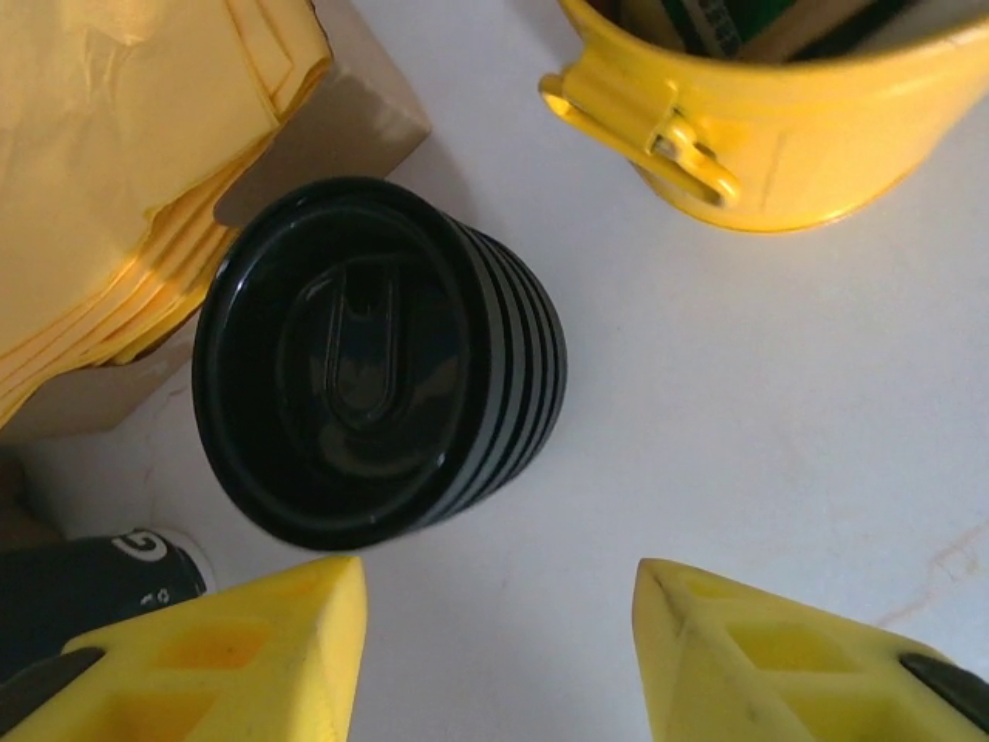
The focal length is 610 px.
Query: Tell me how much farther the gripper must advance to line up with the lids @ 371,379. Tell me briefly.
Result: About 7.5 centimeters, forward only.
Query: depth from camera for the yellow cutlery pot @ 773,124
Tell me briefly.
Result: Roughly 9.2 centimeters.
Query: Relative to the gripper's current aim, how far over and up or down is the yellow cutlery pot @ 773,124? Answer in a sentence.
Result: Slide 4.1 centimeters to the right and 6.5 centimeters up.
Query: Could you tell me how far to the left or right the lids @ 371,379 is from the fingers? Tell me briefly.
Result: Roughly 3.4 centimeters to the left.
